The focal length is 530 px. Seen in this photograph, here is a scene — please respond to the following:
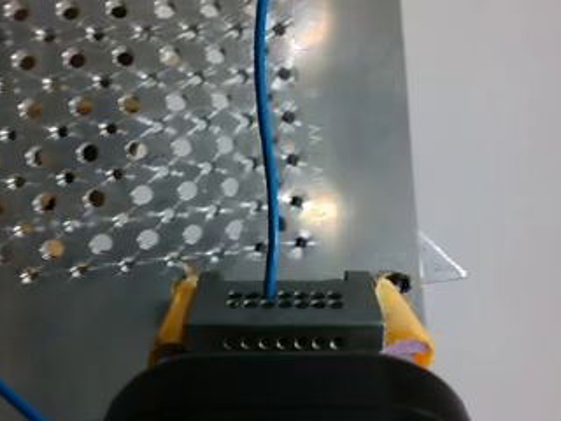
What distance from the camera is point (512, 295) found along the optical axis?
30.5 cm

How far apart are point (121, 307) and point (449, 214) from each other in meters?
0.179

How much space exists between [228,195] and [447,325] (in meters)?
0.147

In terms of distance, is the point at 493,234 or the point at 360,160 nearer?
the point at 360,160

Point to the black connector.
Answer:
(283, 316)

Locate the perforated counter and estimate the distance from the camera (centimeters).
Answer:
(34, 132), 22.3 centimeters

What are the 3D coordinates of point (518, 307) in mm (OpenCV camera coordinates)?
(137, 56, 306)

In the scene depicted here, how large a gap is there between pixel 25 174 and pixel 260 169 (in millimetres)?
101

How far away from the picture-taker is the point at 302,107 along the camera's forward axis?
0.250m

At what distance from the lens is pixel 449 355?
11.72 inches

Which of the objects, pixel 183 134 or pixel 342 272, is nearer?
pixel 183 134

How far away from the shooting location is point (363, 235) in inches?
10.19

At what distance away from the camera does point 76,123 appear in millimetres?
227

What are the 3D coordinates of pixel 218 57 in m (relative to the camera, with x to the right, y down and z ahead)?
(-0.028, -0.069, 0.241)

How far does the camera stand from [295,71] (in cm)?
24.8

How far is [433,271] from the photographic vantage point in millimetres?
287

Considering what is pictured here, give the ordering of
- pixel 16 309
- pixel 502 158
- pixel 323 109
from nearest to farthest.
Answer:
1. pixel 16 309
2. pixel 323 109
3. pixel 502 158

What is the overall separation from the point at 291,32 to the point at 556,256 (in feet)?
0.661

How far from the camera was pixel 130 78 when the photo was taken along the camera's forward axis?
231 millimetres
